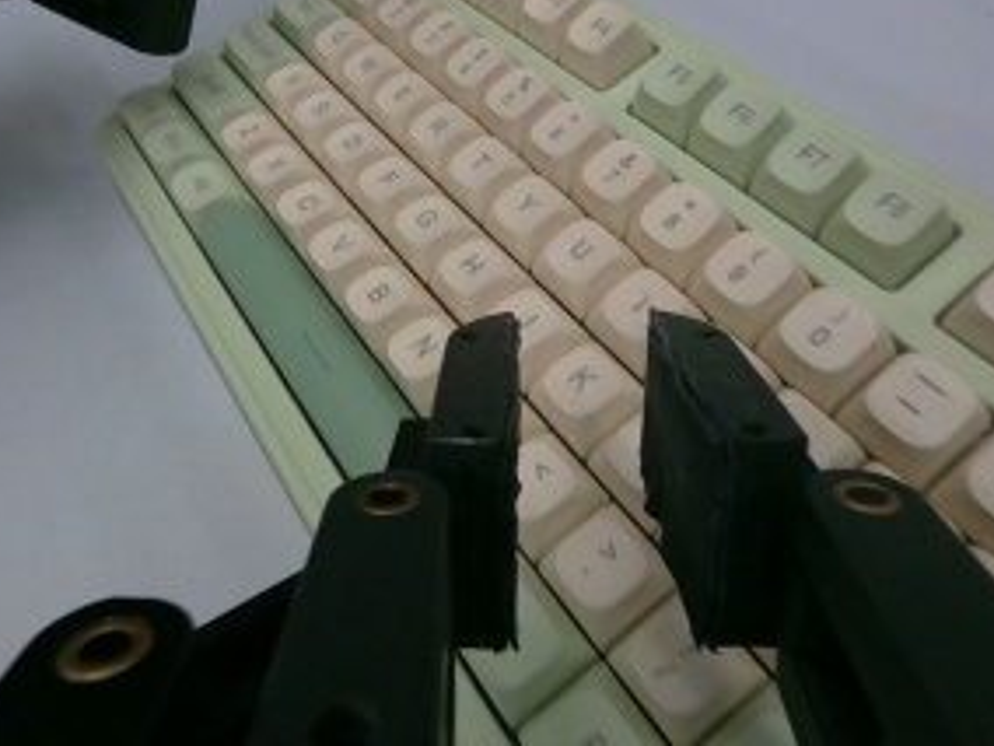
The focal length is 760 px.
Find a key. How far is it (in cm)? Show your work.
Pixel: (582, 387)
Edge pixels: (551, 423), (616, 371)
Size in pixels = √((616 − 551)² + (423 − 371)²) = 83 px
Physical size ≈ 1.6 cm
Depth = focal length × physical size / size in pixels = 760 × 1.6 / 83 = 14.7 cm
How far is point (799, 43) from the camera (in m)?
0.227
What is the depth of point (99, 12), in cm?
19.8
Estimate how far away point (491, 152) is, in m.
0.181
